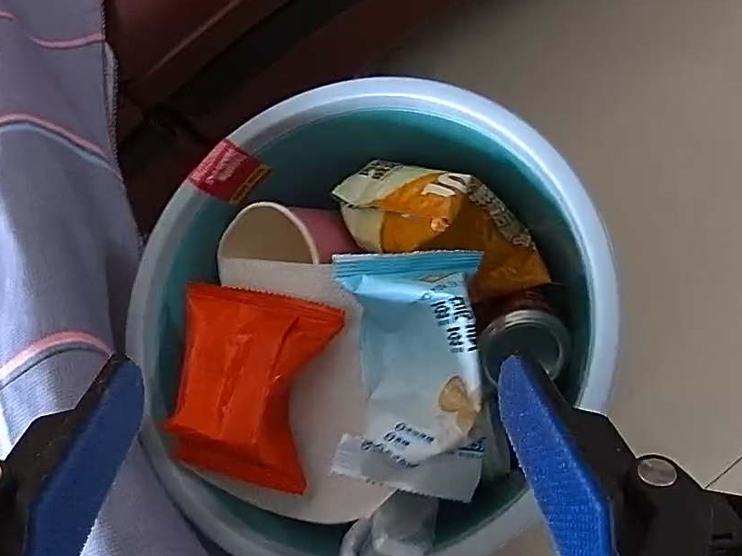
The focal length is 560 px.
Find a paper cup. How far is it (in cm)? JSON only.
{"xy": [268, 236], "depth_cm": 29.6}
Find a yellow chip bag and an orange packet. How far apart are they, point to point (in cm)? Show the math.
Yellow chip bag: at (439, 213), depth ≈ 24.2 cm
Orange packet: at (245, 391), depth ≈ 23.8 cm
Offset across the image ≈ 11.6 cm
Depth offset = 24.2 - 23.8 = 0.4 cm
Straight-line distance = √(offset across the image² + depth offset²) = √(11.6² + 0.4²) = 11.6 cm
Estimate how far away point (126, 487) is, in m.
0.190
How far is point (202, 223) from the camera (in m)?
0.300
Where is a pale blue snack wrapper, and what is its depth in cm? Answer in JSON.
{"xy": [416, 359], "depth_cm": 22.8}
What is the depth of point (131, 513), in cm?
18.3
